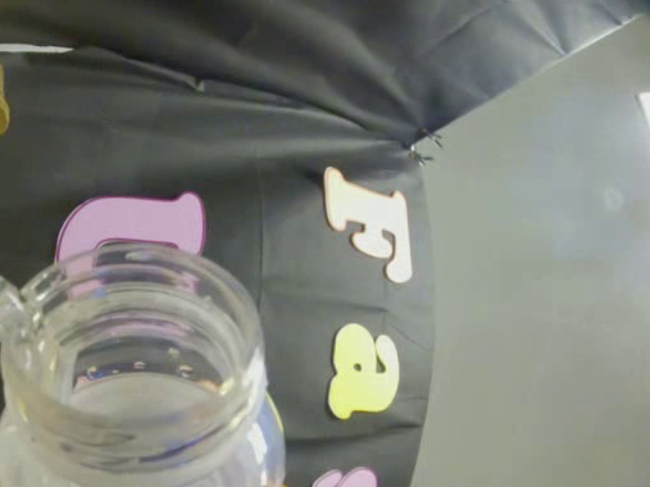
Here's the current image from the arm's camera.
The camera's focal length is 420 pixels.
**Question:** Determine whether the point at (366, 294) is positioned farther from the camera than the point at (221, 200).
**Answer:** Yes.

**Question:** Given 2.3 m, is the point at (451, 278) nearer the camera than that?
**Answer:** Yes.

**Question:** Can you tell me which is farther away, the point at (346, 180) or the point at (50, 55)?
**Answer:** The point at (346, 180).

**Question:** Tell me how far into the scene the point at (122, 236) sits, measured from the camera.
**Answer:** 0.733 m.

**Question:** What depth would a depth sensor at the camera report for the point at (198, 142)?
**Answer:** 0.929 m.

